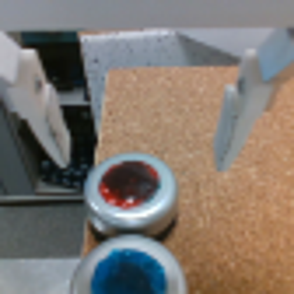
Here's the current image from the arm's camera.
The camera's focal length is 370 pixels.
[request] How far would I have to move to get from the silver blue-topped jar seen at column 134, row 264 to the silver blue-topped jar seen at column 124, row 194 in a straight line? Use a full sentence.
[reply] The silver blue-topped jar seen at column 124, row 194 lies at a distance from the silver blue-topped jar seen at column 134, row 264 of about 5.7 cm.
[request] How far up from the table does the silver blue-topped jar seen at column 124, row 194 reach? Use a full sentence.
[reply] The silver blue-topped jar seen at column 124, row 194 rises 4.0 cm from the table.
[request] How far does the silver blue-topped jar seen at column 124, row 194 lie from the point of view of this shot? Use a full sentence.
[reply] From where the picture was taken, the silver blue-topped jar seen at column 124, row 194 is about 25.7 cm away.
